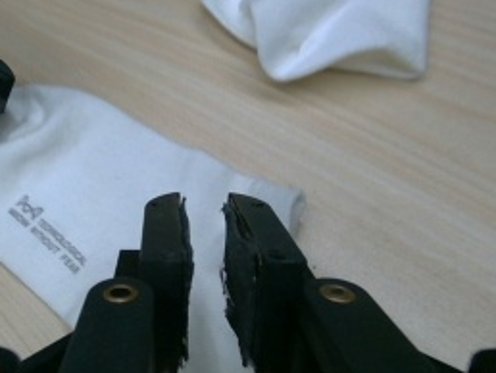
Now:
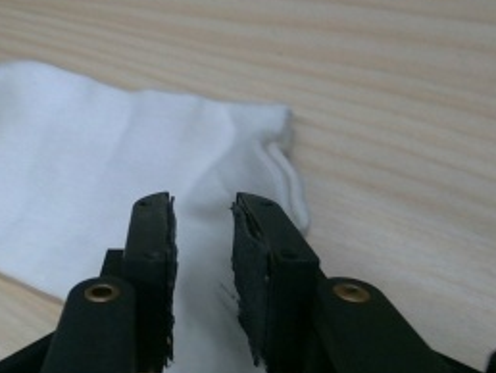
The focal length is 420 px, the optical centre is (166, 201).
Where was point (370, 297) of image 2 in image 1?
on the gripper
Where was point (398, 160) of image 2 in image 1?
out of view
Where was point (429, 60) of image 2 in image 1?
out of view
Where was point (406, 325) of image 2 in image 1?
on the gripper
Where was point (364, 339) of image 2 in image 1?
on the gripper
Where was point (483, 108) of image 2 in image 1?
out of view
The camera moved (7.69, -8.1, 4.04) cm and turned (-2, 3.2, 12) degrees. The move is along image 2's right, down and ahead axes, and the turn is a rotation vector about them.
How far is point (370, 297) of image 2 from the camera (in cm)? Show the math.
Match in image 1: it moves with the camera, so can't triangulate
Depth ≈ 6.9 cm
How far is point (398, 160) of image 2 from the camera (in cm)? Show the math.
Match in image 1: out of view, so can't triangulate
Depth ≈ 12.7 cm
